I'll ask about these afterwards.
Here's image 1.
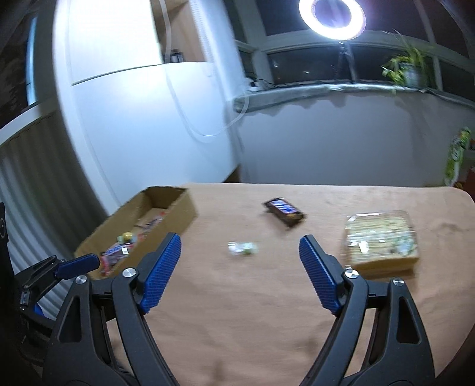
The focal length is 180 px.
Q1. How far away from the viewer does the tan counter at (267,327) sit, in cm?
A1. Roughly 16.1 cm from the viewpoint.

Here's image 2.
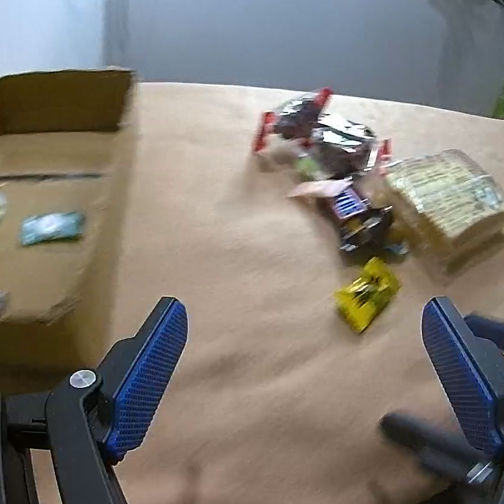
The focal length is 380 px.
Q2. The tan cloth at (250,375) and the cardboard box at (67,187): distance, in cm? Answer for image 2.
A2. It's about 20.5 cm.

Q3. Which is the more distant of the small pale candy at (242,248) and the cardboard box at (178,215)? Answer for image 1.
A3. The cardboard box lies farther out.

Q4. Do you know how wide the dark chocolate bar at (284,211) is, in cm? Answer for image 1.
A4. Maybe 3.4 cm.

